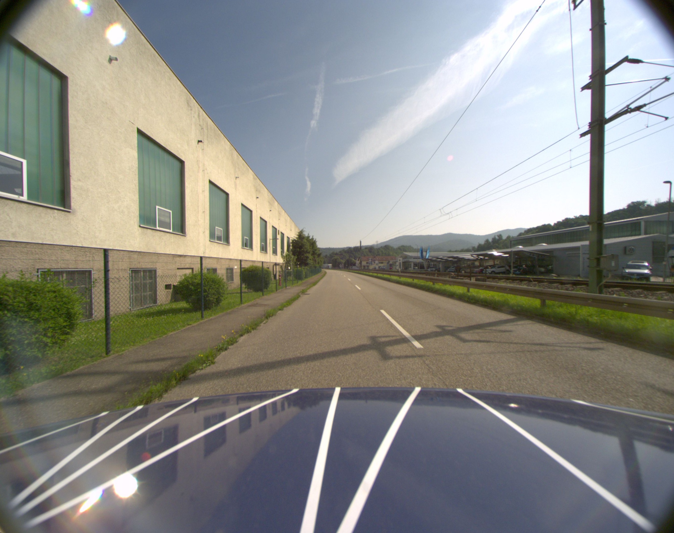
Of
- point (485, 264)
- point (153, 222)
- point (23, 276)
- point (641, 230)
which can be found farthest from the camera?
point (485, 264)

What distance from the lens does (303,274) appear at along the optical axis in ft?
90.6

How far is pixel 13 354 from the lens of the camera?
10.6 feet

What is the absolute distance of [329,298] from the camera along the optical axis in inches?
498

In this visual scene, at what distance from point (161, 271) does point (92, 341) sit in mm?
5855

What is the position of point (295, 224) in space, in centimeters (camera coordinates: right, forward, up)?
(-944, 5168, 980)

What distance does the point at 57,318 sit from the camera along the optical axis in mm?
3677

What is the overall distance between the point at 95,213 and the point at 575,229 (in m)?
62.0

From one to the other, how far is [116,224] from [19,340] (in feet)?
22.7

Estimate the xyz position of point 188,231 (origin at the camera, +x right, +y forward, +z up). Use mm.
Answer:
(-8169, 12950, 2038)

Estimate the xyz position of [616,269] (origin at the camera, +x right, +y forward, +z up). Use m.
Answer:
(8.82, 7.51, -0.01)

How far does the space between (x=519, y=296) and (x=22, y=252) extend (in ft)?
45.6

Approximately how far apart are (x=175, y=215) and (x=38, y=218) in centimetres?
632

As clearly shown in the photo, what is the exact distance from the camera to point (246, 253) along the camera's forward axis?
2183 centimetres

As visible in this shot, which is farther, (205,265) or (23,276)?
(205,265)

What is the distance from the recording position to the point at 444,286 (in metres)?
14.2

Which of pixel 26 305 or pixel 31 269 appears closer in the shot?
pixel 26 305

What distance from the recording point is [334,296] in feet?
45.0

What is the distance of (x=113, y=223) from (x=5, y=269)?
329 cm

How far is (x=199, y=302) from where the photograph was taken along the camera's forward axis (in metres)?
7.93

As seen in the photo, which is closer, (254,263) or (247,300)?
(247,300)

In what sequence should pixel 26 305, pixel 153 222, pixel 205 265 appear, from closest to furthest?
pixel 26 305, pixel 153 222, pixel 205 265

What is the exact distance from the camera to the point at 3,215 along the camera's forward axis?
18.3 feet
